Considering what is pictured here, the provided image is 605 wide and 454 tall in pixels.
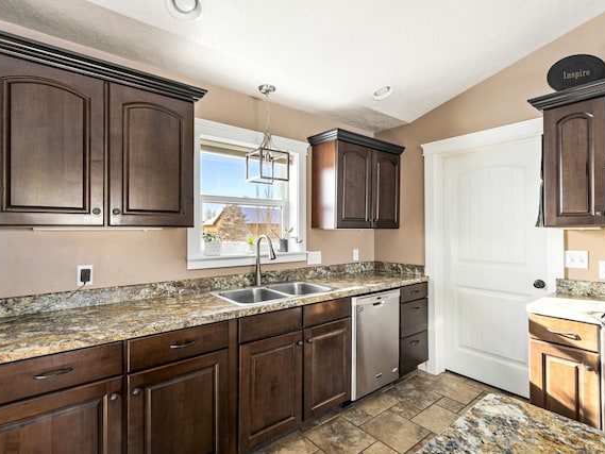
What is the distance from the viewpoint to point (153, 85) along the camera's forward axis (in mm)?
1850

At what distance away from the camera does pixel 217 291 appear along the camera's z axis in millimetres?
2415

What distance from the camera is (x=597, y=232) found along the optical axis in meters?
2.38

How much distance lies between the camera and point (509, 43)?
252 cm

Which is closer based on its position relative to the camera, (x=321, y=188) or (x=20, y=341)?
(x=20, y=341)

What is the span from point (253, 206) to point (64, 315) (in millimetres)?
1506

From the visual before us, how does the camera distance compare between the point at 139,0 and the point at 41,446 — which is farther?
the point at 139,0

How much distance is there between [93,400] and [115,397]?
0.09 meters

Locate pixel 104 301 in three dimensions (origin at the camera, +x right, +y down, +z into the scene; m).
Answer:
(-1.17, 0.44, 1.99)

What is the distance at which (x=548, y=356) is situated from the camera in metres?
2.03

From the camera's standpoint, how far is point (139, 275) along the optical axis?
214 cm

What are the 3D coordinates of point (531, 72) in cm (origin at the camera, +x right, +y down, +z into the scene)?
(180, -122, 270)

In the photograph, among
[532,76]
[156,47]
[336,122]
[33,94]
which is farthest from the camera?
[336,122]

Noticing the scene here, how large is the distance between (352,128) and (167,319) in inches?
106

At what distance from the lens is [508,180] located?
9.42ft

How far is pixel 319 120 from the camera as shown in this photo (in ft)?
10.7

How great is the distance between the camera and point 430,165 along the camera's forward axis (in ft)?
10.7

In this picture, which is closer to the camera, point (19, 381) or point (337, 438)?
point (19, 381)

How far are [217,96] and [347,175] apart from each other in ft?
4.03

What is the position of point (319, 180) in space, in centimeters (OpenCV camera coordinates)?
(15, -42, 305)

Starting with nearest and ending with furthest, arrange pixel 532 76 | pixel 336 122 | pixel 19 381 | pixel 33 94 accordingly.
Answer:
1. pixel 19 381
2. pixel 33 94
3. pixel 532 76
4. pixel 336 122

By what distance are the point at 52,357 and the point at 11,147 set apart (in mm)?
926

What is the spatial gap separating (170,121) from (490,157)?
8.58 feet
